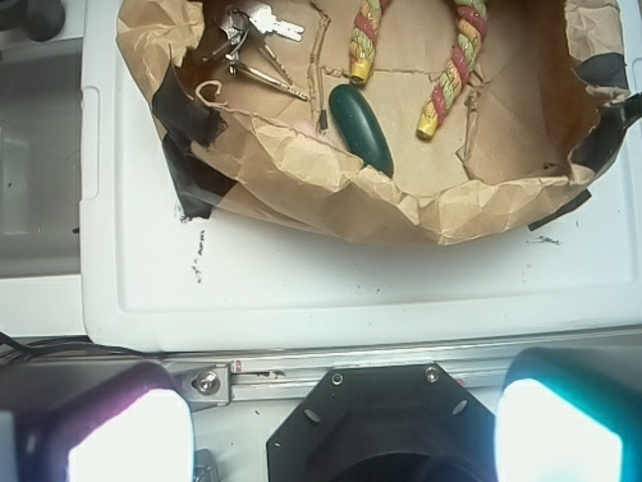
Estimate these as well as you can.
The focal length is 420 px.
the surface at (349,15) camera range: 0.299 metres
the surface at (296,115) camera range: 0.295 metres
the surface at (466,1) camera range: 0.276 metres
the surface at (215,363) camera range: 0.291 metres
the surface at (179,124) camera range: 0.183 metres
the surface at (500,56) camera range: 0.292 metres
